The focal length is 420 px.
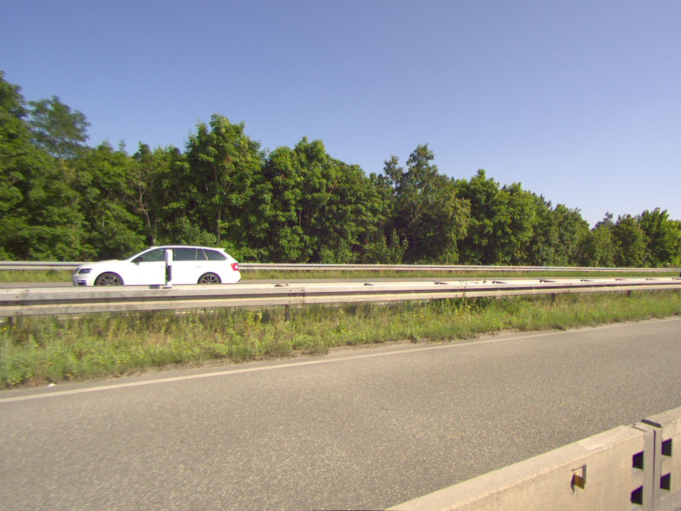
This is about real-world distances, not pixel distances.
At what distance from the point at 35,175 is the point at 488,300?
2565 centimetres

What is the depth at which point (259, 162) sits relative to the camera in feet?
87.0

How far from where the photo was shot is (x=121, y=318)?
6.77m

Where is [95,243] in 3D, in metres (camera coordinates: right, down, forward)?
(-13.96, -0.65, 24.52)

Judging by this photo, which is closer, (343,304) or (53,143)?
(343,304)

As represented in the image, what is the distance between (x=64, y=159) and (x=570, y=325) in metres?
23.4

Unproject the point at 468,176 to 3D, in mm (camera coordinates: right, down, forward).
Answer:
(11430, -6730, 36884)

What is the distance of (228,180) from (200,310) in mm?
20757

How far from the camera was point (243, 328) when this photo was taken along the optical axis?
22.6 ft

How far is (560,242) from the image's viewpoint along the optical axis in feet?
133

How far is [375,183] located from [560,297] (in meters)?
22.2

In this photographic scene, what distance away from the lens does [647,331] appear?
853 centimetres

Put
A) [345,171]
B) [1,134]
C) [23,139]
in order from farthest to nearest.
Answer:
[345,171], [23,139], [1,134]

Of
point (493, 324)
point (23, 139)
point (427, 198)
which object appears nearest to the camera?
point (493, 324)

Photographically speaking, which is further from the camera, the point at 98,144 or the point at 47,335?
the point at 98,144

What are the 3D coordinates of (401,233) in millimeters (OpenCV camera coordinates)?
(5459, -1842, 37184)

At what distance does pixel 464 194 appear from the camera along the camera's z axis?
34.7 meters

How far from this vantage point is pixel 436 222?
33094mm

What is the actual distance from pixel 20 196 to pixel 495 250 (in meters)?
34.6

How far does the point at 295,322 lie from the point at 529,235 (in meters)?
36.5

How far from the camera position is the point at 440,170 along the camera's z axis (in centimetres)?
3520

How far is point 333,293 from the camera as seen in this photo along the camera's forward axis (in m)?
7.89
